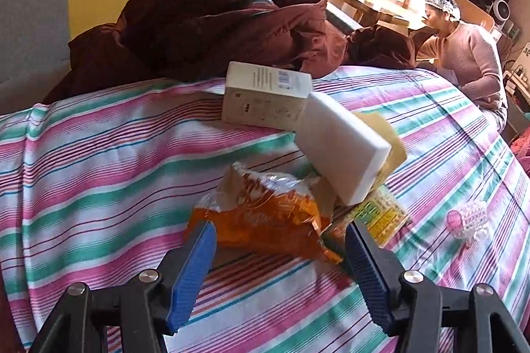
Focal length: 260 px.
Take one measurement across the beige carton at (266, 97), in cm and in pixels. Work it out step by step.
Real span ≈ 6.8 cm
Endpoints: (263, 127), (270, 68)
Span in pixels = √((270 − 263)² + (127 − 68)²) = 59 px
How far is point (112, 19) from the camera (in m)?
0.58
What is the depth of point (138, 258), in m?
0.16
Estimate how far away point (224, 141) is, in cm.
27.5
